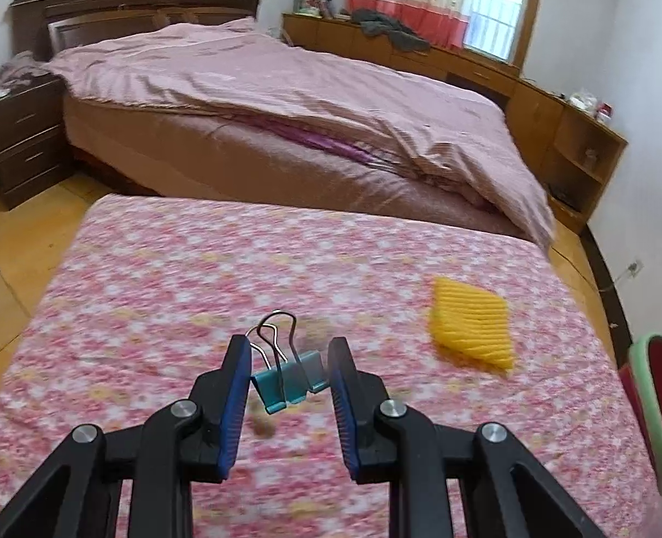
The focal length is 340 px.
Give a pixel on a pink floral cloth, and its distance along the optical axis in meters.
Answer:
(167,281), 0.245 meters

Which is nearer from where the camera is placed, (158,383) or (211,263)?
(158,383)

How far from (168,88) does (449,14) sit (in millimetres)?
2830

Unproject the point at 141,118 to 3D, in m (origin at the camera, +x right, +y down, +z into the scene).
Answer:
(-0.600, -0.489, 0.882)

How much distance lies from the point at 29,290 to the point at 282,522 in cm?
112.4

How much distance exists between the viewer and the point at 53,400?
145 millimetres

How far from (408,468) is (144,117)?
1143mm

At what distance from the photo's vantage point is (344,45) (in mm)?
2632

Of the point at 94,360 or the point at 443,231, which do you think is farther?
the point at 443,231

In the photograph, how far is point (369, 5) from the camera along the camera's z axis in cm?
254.6

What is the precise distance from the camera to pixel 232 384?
0.292 ft

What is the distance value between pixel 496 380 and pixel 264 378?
8.24 inches

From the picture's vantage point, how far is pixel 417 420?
76 mm

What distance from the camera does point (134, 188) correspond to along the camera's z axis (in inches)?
42.52

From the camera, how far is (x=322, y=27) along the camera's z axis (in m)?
2.608

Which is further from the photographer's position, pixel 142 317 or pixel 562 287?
pixel 562 287

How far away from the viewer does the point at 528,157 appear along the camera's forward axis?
7.842 feet

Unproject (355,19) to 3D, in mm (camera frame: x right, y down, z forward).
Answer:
(299, -2343, 2541)
